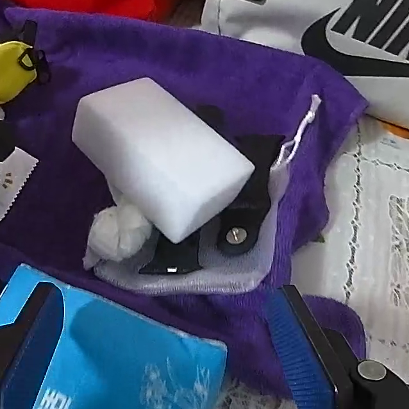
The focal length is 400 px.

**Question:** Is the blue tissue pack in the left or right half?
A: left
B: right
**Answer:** A

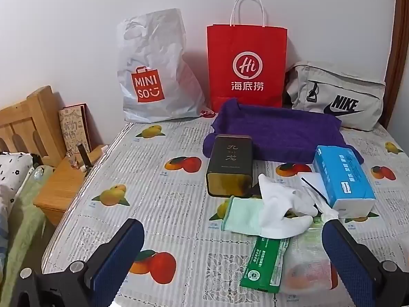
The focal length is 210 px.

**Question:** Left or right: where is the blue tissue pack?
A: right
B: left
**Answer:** A

